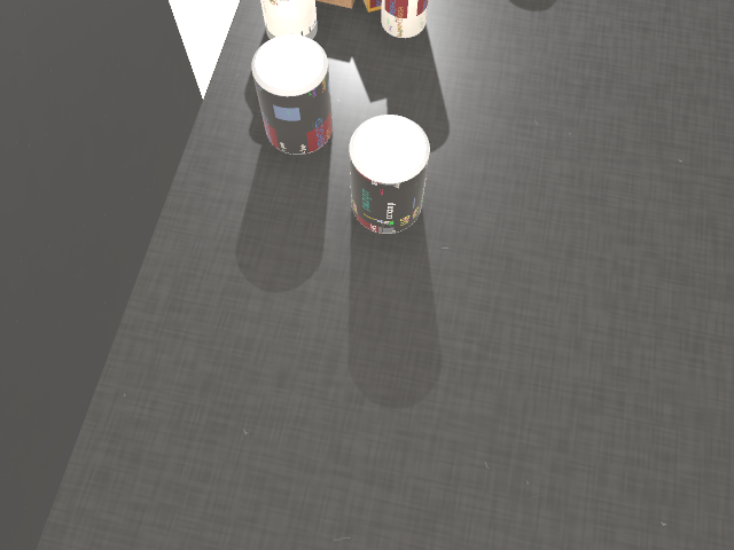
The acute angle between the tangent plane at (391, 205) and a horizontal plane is 90°.
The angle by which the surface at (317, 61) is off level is 1°.
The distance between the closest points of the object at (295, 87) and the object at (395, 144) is 60 mm.
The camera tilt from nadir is 23°.
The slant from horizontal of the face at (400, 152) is 0°.
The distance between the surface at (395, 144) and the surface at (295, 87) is 113 mm.
